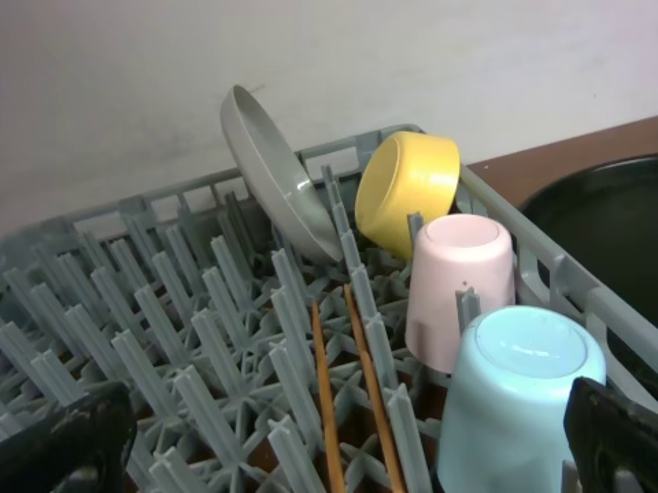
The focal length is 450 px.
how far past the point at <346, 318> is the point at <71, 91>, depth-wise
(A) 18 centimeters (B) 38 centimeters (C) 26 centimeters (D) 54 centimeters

(A) 18 centimeters

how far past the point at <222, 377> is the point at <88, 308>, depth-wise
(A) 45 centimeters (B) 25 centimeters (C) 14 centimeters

(C) 14 centimeters

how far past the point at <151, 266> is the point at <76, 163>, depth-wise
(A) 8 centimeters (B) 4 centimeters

(A) 8 centimeters

